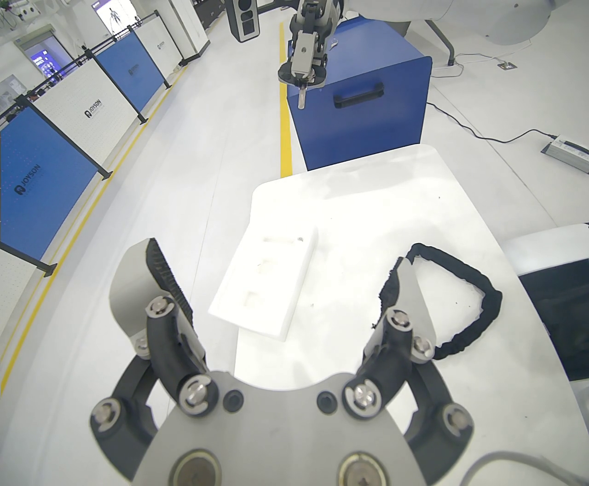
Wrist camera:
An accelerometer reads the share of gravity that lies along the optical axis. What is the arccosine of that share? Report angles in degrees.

38

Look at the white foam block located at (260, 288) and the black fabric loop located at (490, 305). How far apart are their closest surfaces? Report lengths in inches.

8.4

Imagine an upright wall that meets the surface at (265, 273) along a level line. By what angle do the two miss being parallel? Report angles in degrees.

89

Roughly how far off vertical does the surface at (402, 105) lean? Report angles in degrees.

0

